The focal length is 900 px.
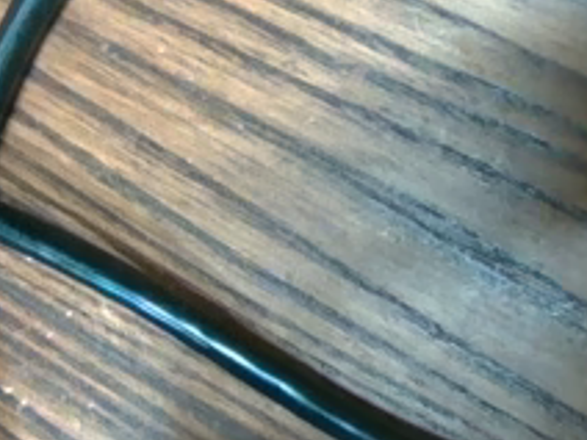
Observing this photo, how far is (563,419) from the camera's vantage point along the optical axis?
0.316 ft

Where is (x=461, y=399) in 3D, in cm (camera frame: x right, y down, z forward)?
(1.9, 2.0, 10.1)

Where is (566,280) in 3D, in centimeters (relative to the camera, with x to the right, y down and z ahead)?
(3.0, 0.7, 9.6)

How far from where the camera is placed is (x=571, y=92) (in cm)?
9.5

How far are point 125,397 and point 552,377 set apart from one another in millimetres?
54

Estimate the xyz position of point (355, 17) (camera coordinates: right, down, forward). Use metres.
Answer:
(0.007, -0.023, 0.104)

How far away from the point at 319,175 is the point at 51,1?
4.3 centimetres

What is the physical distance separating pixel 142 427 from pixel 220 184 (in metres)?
0.033

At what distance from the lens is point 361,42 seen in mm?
103

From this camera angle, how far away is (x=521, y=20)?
0.097 meters

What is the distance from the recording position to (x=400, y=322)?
103 mm

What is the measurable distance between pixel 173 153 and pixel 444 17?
3.7 cm

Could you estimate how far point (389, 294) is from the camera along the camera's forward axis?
10.3 centimetres

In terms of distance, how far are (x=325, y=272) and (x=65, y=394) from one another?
4.1 cm

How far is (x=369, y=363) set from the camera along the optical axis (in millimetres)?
104

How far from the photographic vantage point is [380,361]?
10.4cm

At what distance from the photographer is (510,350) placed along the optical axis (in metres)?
0.098

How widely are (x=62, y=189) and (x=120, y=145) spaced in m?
0.011
